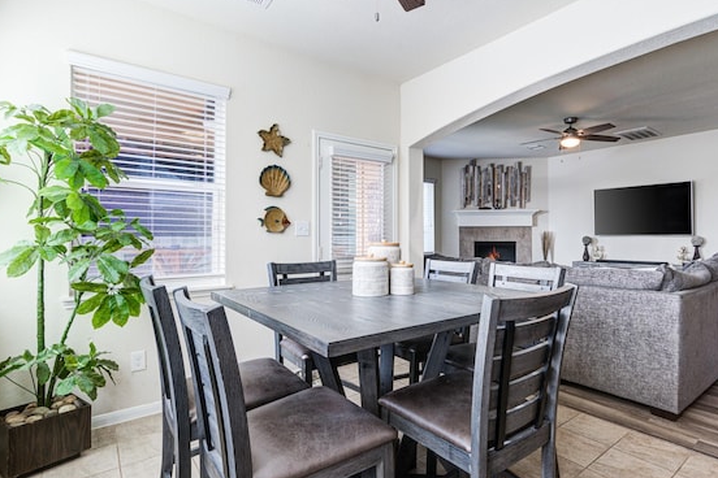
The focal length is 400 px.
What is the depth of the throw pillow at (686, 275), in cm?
262.1
